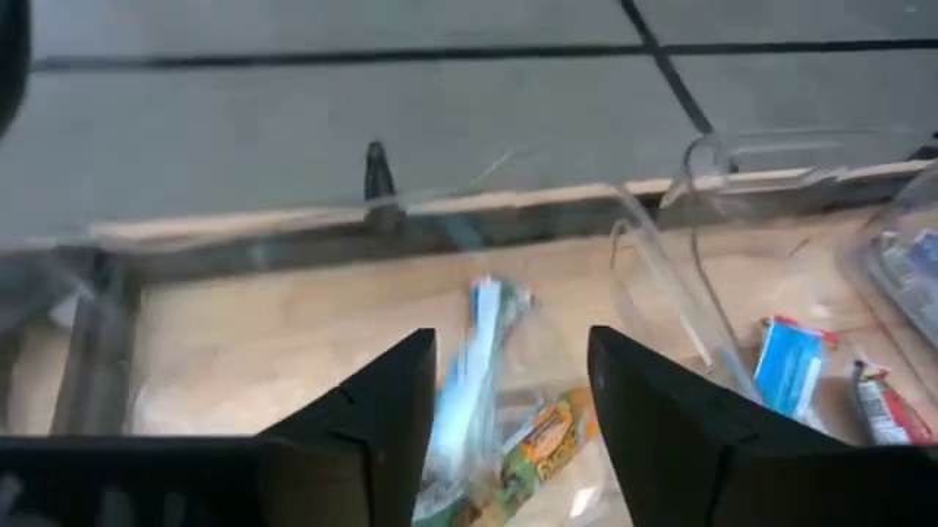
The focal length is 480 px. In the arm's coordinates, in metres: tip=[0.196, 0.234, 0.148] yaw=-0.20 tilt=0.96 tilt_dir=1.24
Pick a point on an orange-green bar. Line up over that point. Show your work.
Orange-green bar: pixel (540, 436)
Going straight down, the gripper lands at: (453, 455)
Error right in the image ≈ 0.041 m
Error up in the image ≈ 0.011 m
Image right, in the arm's axes = (cos(yaw), sin(yaw)) = (cos(-0.20), sin(-0.20)) = (0.980, -0.199)
Image up, in the arm's axes = (-sin(yaw), cos(yaw)) = (0.199, 0.980)
Move = error right × image right + error up × image up = 0.041 × (0.980, -0.199) + 0.011 × (0.199, 0.980) = (0.042, 0.003) m
Target = tip + move = (0.196, 0.234) + (0.042, 0.003) = (0.238, 0.237) m
Distance to move = √(0.042² + 0.003²) = 0.042 m
Lined up already (within 0.02 m)? 0.042 ≥ 0.02, so no
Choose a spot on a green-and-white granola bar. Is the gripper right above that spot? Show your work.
Green-and-white granola bar: pixel (477, 366)
Going straight down, the gripper lands at: (453, 455)
Error right in the image ≈ 0.012 m
Error up in the image ≈ 0.044 m
Image right, in the arm's axes = (cos(yaw), sin(yaw)) = (cos(-0.20), sin(-0.20)) = (0.980, -0.199)
Image up, in the arm's axes = (-sin(yaw), cos(yaw)) = (0.199, 0.980)
Move = error right × image right + error up × image up = 0.012 × (0.980, -0.199) + 0.044 × (0.199, 0.980) = (0.021, 0.041) m
Target = tip + move = (0.196, 0.234) + (0.021, 0.041) = (0.217, 0.275) m
Distance to move = √(0.021² + 0.041²) = 0.046 m
Lined up (within 0.02 m)? 0.046 ≥ 0.02, so no
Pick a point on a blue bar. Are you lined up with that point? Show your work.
Blue bar: pixel (790, 366)
Going straight down, the gripper lands at: (453, 455)
Error right in the image ≈ 0.194 m
Error up in the image ≈ 0.058 m
Image right, in the arm's axes = (cos(yaw), sin(yaw)) = (cos(-0.20), sin(-0.20)) = (0.980, -0.199)
Image up, in the arm's axes = (-sin(yaw), cos(yaw)) = (0.199, 0.980)
Move = error right × image right + error up × image up = 0.194 × (0.980, -0.199) + 0.058 × (0.199, 0.980) = (0.202, 0.018) m
Target = tip + move = (0.196, 0.234) + (0.202, 0.018) = (0.398, 0.252) m
Distance to move = √(0.202² + 0.018²) = 0.203 m
Lined up (within 0.02 m)? 0.203 ≥ 0.02, so no
